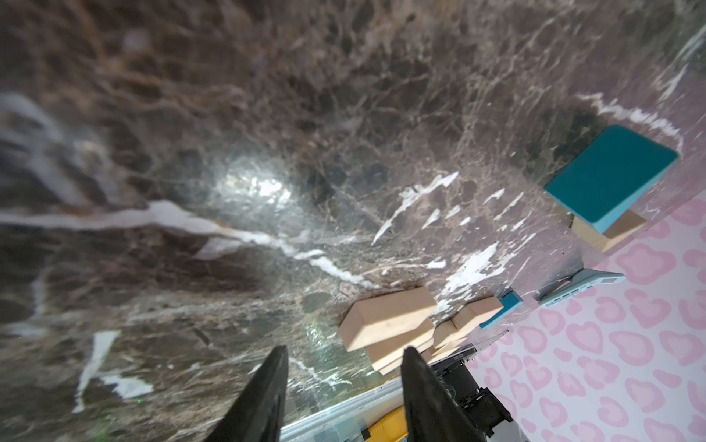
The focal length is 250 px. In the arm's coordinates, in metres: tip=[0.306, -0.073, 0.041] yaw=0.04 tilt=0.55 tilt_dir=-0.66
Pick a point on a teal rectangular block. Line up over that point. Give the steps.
Teal rectangular block: pixel (623, 161)
Spot straight below the gripper: (317, 291)
Offset right in the picture ≈ 0.156 m
Offset up in the picture ≈ 0.036 m
Picture right, in the arm's axes = (cos(yaw), sin(yaw)) = (cos(0.04), sin(0.04)) = (0.999, 0.040)
Picture up, in the arm's axes = (-sin(yaw), cos(yaw)) = (-0.040, 0.999)
Move = offset right · picture right + offset up · picture up = 0.156 · (0.999, 0.040) + 0.036 · (-0.040, 0.999) = (0.154, 0.042) m
Goal = tip + move = (0.306, -0.073) + (0.154, 0.042) = (0.460, -0.031) m
Distance to move = √(0.154² + 0.042²) = 0.160 m
Lined up to begin with (within 0.02 m)? 0.160 ≥ 0.02, so no
